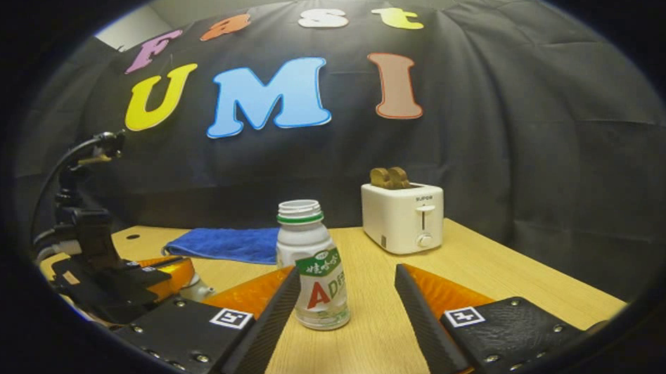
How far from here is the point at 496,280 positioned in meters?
0.220

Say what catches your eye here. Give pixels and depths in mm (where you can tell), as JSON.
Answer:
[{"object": "table", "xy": [375, 350], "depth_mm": 148}, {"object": "water bottle", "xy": [311, 265]}]

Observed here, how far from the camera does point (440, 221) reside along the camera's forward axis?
1.241ft

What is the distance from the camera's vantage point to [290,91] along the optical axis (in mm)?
527

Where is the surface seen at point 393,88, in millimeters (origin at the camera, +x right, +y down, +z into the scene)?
(172, -323, 531)

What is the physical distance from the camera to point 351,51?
1.669 feet

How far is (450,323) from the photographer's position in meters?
0.057

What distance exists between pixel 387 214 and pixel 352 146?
0.254 meters

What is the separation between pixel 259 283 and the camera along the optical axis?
10.9cm

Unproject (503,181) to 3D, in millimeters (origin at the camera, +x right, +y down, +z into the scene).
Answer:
(587, -33, 542)

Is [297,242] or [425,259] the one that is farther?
[425,259]

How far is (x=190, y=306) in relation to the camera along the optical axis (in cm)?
6.2

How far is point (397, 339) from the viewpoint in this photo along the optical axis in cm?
15.9

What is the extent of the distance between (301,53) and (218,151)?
42.0 centimetres

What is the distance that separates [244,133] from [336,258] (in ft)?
1.645

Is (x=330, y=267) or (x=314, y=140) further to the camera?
(x=314, y=140)

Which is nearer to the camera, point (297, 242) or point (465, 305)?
point (465, 305)

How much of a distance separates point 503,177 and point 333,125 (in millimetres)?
602
